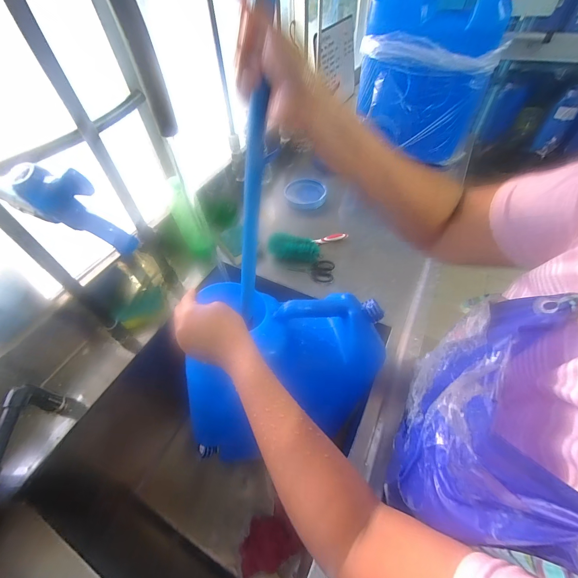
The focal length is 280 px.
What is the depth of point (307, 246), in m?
0.638
